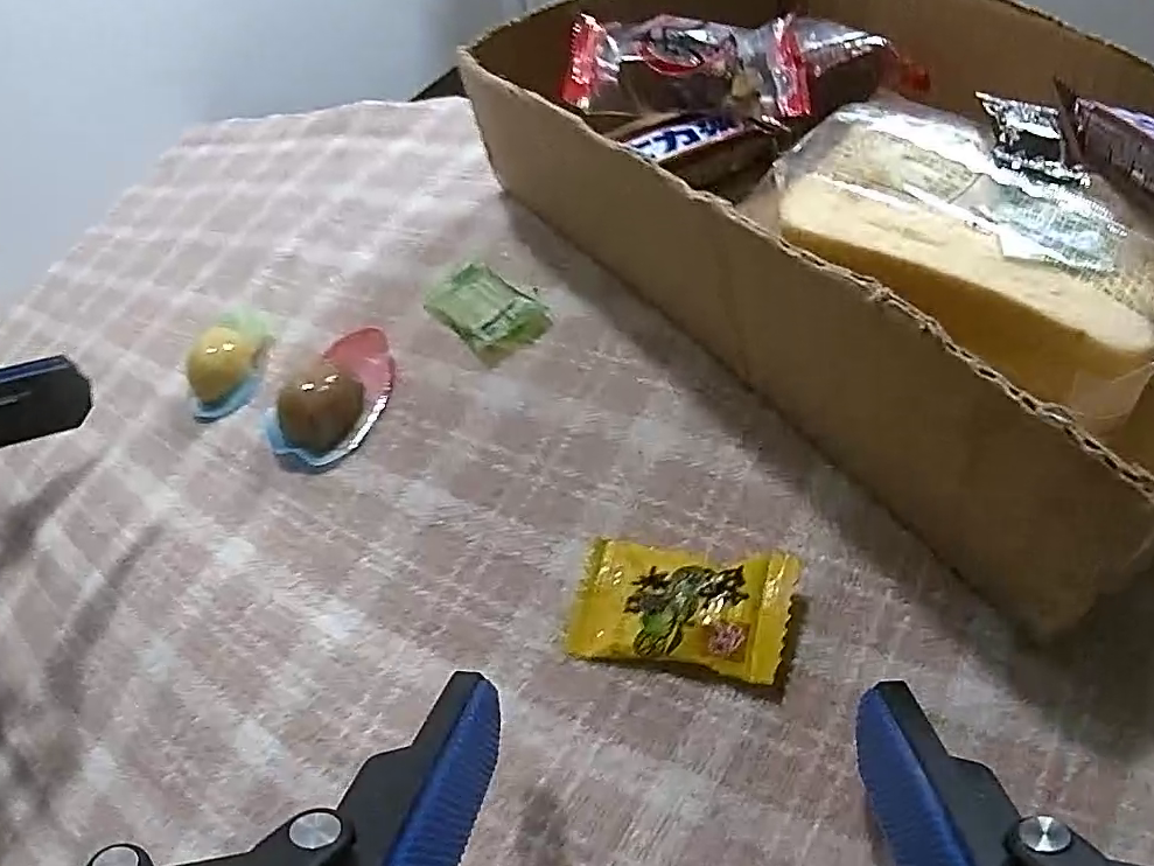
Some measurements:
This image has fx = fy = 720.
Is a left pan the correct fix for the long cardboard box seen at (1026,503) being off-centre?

no

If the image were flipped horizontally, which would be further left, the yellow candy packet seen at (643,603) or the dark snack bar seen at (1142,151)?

the dark snack bar

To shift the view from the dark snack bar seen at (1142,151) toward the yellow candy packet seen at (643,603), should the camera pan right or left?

left

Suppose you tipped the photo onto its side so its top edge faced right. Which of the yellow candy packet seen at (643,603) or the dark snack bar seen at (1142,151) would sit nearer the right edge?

the dark snack bar

